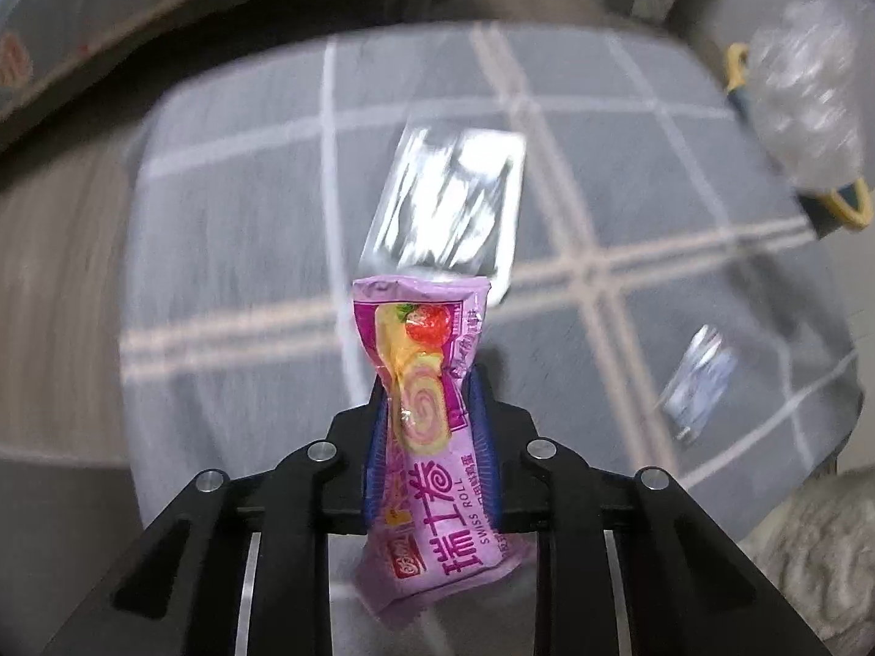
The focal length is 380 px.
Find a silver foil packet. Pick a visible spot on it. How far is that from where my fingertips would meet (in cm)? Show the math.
Where the fingertips would meet: pixel (433, 385), depth ≈ 13.1 cm
Silver foil packet: pixel (445, 221), depth ≈ 18.1 cm
Ahead = object depth - fingertip depth = 18.1 - 13.1 = 5.0 cm
Right of the fingertips ≈ 0.6 cm
Down from the fingertips ≈ -6.7 cm
Distance = √(ahead² + right² + down²) = √(5.0² + 0.6² + (-6.7)²) = 8.4 cm
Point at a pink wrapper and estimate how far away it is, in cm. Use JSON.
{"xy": [431, 544], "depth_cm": 7.4}
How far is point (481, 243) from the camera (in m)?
0.18
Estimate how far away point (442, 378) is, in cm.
10.4
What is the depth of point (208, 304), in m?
0.16
